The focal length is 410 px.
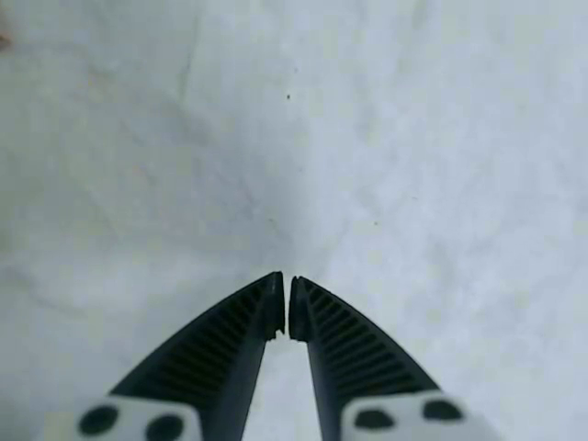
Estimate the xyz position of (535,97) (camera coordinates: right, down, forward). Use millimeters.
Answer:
(68, -36, 123)

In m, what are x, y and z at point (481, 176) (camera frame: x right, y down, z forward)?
(0.055, -0.014, 0.128)

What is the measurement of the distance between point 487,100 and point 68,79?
0.120 meters

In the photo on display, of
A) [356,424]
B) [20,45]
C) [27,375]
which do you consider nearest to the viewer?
[356,424]

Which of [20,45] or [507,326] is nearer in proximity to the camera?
[20,45]

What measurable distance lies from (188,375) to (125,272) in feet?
0.190

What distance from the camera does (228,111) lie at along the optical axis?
0.394 feet

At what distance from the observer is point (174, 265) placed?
0.132 meters

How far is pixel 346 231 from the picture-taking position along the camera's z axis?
0.131 metres

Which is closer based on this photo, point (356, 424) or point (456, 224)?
point (356, 424)

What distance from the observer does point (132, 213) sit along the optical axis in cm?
12.7

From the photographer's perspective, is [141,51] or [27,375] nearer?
[141,51]

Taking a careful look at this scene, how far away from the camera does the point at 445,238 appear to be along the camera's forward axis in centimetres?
13.3

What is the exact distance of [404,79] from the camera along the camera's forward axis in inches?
4.72

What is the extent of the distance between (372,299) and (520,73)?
81mm

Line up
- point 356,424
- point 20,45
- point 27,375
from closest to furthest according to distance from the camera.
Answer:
point 356,424, point 20,45, point 27,375

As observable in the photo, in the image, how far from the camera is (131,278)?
132 millimetres

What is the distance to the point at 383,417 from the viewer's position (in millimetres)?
73

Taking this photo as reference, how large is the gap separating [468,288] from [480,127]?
52mm

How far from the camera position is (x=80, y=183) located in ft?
0.407

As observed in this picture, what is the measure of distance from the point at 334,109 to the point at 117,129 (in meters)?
0.063

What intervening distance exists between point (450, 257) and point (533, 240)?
2.7 centimetres

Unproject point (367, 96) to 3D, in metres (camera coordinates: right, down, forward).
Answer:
(0.018, -0.036, 0.121)
